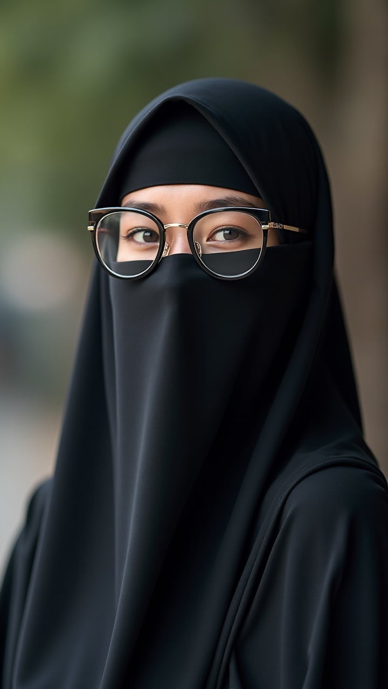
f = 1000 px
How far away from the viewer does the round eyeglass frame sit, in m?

0.720

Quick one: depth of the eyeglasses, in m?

0.731

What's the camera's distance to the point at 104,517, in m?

0.816

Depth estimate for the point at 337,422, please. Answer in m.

0.724

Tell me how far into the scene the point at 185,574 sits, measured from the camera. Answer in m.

0.712

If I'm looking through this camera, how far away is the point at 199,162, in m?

0.739

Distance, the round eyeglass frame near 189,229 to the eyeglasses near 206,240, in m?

0.017

